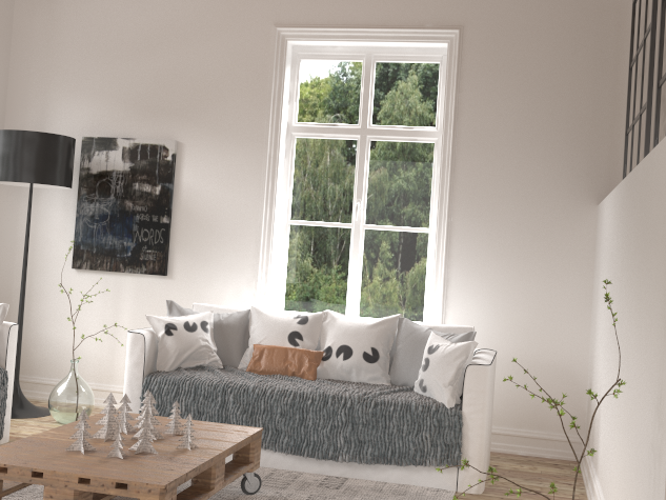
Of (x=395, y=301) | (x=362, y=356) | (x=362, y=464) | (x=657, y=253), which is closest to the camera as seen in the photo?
(x=657, y=253)

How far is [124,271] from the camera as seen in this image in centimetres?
625

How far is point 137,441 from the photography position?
3.85 meters

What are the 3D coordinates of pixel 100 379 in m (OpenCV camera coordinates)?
(-1.57, 0.87, 6.31)

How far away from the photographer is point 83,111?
20.9ft

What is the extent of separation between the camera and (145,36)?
20.7 ft

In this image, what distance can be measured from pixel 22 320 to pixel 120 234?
0.85m

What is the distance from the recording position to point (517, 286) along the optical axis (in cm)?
575

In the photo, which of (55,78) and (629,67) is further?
(55,78)

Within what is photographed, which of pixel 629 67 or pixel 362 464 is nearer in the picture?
pixel 362 464

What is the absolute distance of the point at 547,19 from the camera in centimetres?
574

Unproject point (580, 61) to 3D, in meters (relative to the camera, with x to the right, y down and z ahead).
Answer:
(1.51, -1.15, 5.69)

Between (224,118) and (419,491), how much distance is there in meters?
2.82

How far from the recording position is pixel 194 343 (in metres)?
5.18

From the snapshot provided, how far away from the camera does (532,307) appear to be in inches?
225

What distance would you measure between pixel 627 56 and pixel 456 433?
258cm

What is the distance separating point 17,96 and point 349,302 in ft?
9.04

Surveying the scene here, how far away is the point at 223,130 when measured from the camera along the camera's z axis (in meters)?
6.16

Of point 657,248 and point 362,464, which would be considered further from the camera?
point 362,464

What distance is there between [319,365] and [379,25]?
2248 millimetres

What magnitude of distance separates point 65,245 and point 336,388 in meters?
2.50

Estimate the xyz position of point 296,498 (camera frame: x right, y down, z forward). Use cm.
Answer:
(-17, 113, 429)

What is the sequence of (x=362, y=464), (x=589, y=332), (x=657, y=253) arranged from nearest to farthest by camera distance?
(x=657, y=253) < (x=362, y=464) < (x=589, y=332)
